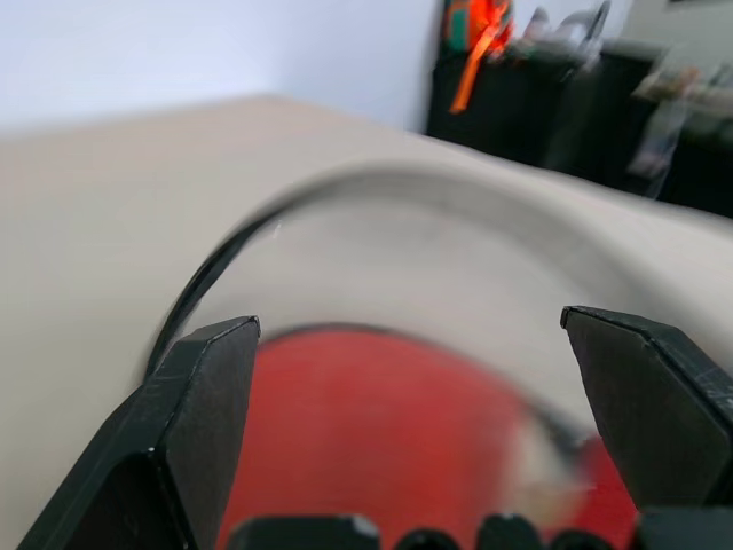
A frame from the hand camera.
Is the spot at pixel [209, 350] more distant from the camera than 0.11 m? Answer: No.
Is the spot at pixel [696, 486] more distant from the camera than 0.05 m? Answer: Yes.
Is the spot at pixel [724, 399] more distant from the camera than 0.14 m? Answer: No.
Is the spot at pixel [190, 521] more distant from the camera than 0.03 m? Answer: Yes.
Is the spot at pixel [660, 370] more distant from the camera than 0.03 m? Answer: Yes.
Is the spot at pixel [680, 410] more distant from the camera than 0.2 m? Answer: No.
